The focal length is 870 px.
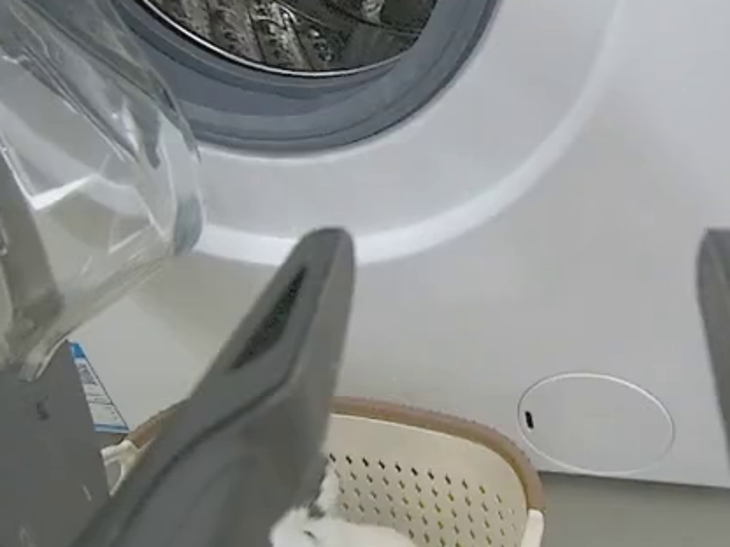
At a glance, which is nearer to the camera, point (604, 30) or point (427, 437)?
point (604, 30)

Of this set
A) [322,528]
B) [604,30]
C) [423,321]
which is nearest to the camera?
[604,30]

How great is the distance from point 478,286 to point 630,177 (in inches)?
5.34

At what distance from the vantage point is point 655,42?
16.58 inches

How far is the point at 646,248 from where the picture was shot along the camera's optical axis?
1.656 ft

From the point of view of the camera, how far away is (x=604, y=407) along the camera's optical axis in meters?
0.605

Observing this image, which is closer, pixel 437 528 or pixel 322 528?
pixel 322 528

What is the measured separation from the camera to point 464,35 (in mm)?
479

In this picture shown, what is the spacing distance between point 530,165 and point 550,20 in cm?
9.2

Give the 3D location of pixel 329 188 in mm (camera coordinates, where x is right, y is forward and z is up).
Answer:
(-22, 580, 57)

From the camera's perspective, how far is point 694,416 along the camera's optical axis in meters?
0.582

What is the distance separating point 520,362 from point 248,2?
19.14 inches

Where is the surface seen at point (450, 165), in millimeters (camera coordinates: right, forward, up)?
(53, 536, 68)

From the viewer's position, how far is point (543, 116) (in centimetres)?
49.0

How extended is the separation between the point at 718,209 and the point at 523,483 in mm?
200

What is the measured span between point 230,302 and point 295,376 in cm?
56.5

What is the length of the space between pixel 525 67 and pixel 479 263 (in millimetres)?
138

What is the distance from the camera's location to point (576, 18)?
17.56 inches

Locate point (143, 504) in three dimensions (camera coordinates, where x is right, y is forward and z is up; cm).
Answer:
(-1.8, 7.8, -1.9)

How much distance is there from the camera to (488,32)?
0.474 meters

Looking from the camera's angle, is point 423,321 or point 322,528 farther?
point 423,321

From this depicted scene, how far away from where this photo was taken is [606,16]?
43.8 centimetres

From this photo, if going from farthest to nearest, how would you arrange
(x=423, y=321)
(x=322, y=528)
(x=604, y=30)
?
1. (x=423, y=321)
2. (x=322, y=528)
3. (x=604, y=30)
